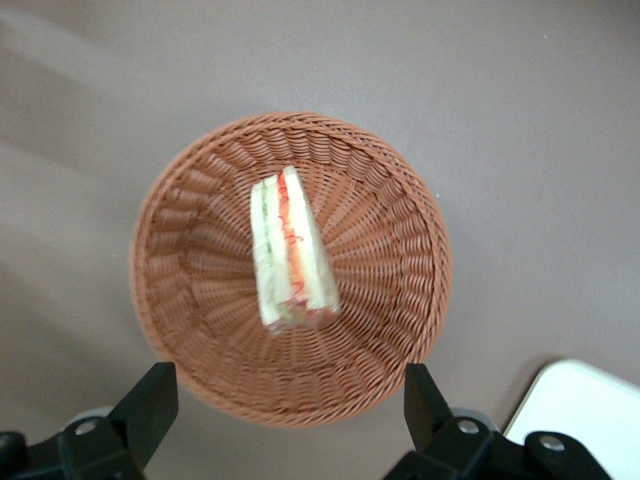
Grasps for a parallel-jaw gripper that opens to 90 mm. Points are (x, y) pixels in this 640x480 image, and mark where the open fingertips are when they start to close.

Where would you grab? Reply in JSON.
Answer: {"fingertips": [[242, 295], [338, 254]]}

